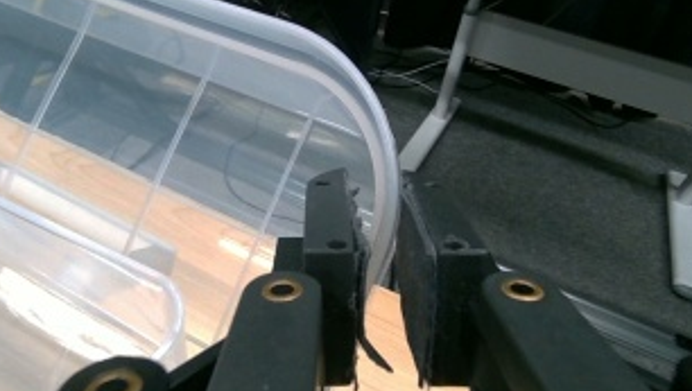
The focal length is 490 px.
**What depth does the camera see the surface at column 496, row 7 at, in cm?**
around 146.7cm

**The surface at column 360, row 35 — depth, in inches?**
around 66.6in

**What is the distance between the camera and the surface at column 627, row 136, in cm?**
around 170.4cm

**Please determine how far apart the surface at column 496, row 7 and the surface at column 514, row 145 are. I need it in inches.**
around 17.1in

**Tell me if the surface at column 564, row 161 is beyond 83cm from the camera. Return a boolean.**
true

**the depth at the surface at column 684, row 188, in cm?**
around 142.2cm

